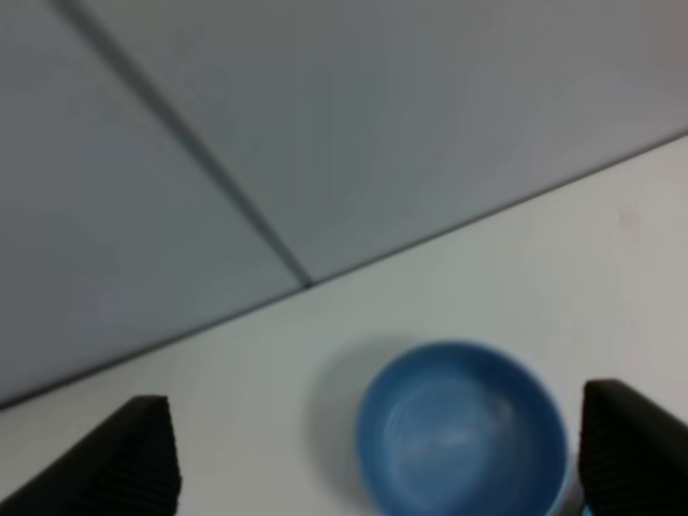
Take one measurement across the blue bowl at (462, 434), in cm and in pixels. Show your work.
Physical size ≈ 10.6 cm
Opposite edges: (356, 429), (563, 429)
Size in the image = 563 - 356 = 207 px
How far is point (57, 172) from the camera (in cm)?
24.1
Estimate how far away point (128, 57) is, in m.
0.205
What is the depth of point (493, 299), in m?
0.412
